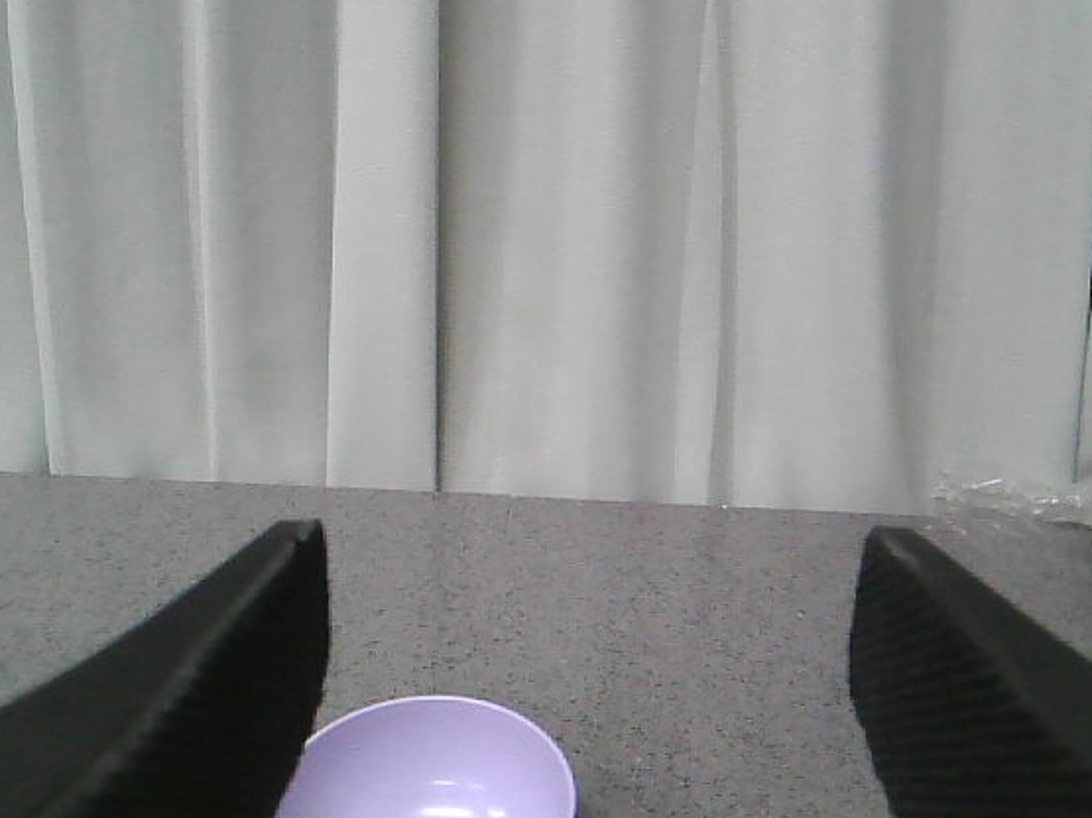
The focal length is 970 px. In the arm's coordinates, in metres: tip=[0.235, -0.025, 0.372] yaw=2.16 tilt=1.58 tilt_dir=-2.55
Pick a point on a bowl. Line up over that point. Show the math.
Bowl: pixel (439, 775)
Where the gripper would land: below the image
Offset right in the image ≈ -0.065 m
Offset up in the image ≈ 0.279 m
Image right, in the arm's axes = (cos(yaw), sin(yaw)) = (cos(2.16), sin(2.16)) = (-0.556, 0.831)
Image up, in the arm's axes = (-sin(yaw), cos(yaw)) = (-0.831, -0.556)
Move = offset right × image right + offset up × image up = -0.065 × (-0.556, 0.831) + 0.279 × (-0.831, -0.556) = (-0.196, -0.209) m
Goal = tip + move = (0.235, -0.025) + (-0.196, -0.209) = (0.039, -0.234) m
Length of the move = √((-0.196)² + (-0.209)²) = 0.287 m
Lined up to begin with (within 0.02 m)? 0.287 ≥ 0.02, so no
